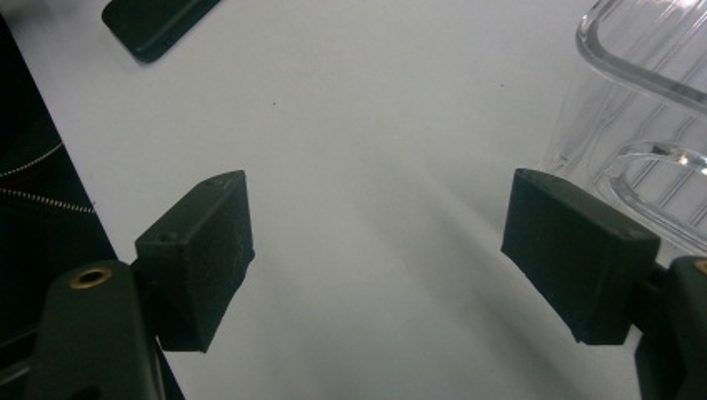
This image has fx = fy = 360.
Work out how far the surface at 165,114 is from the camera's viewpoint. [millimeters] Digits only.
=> 214
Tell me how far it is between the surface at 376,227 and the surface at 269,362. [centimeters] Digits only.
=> 7
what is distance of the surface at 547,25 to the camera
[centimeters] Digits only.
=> 16
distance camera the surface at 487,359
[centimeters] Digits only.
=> 12
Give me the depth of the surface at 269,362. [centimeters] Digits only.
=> 14
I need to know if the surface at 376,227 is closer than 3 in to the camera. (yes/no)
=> No.
